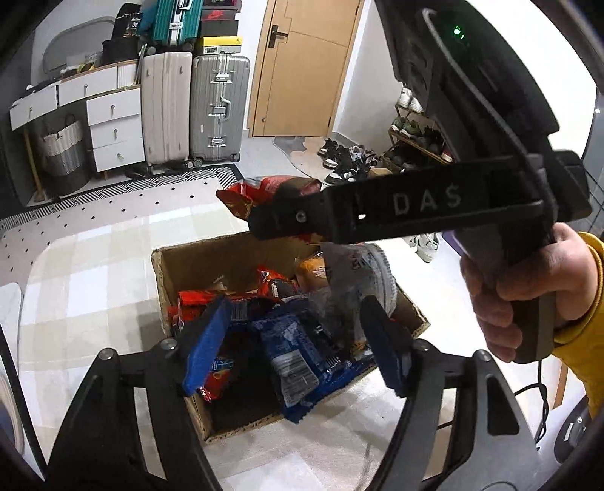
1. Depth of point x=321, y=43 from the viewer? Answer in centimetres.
212.8 cm
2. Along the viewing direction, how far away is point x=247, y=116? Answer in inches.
96.1 in
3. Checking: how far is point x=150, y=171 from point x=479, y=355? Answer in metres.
2.105 m
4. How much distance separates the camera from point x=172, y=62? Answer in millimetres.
1164 mm
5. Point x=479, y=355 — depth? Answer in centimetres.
6.2 cm
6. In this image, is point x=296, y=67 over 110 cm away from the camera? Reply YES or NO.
YES
